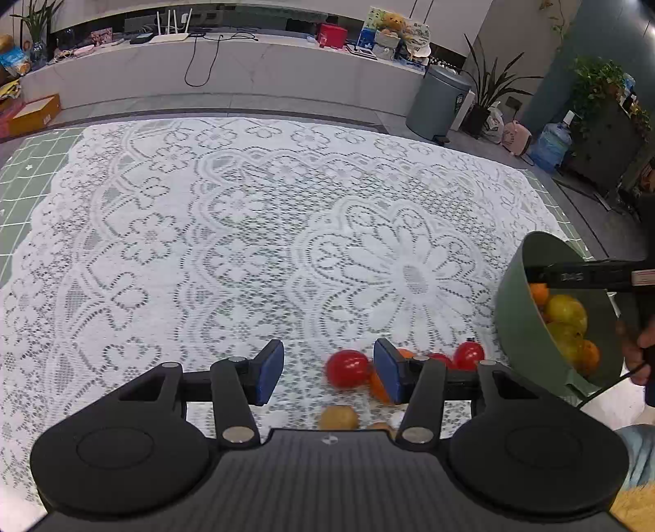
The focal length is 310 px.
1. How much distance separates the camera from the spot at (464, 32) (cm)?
137.4
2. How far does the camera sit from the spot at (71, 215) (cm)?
25.5
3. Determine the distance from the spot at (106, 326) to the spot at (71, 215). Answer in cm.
16.4
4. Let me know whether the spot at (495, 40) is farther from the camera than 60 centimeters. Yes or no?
Yes
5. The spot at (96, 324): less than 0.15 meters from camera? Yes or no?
No
